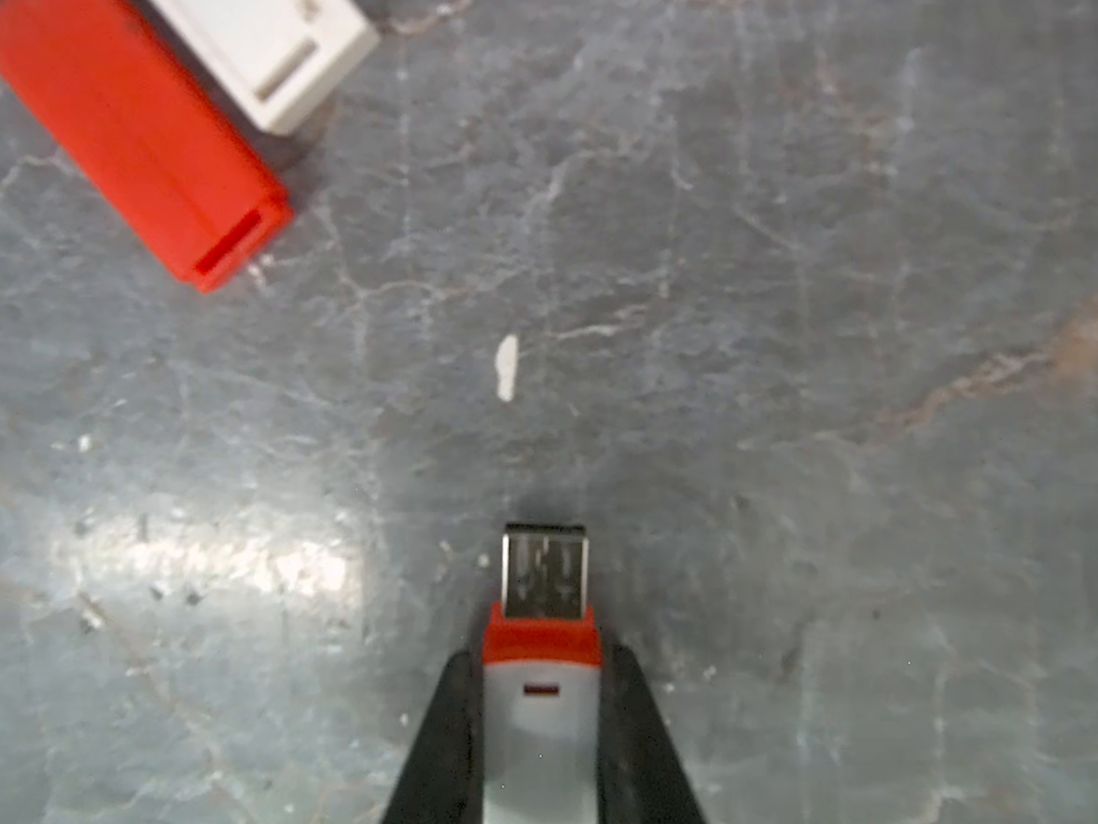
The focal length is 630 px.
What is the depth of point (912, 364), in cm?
8.9
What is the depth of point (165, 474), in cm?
9.2
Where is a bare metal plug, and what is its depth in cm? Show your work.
Location: (543, 571)
Endpoints: (503, 571), (588, 573)
Size in the image = √((588 − 503)² + (573 − 571)²) = 85 px
Real size ≈ 1.2 cm
Distance from the camera = focal length × real size / size in the image = 630 × 1.2 / 85 = 8.9 cm
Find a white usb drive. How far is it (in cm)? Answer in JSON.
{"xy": [538, 743], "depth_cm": 8.6}
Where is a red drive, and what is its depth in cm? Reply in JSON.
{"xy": [128, 124], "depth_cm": 7.5}
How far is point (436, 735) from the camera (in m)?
0.074
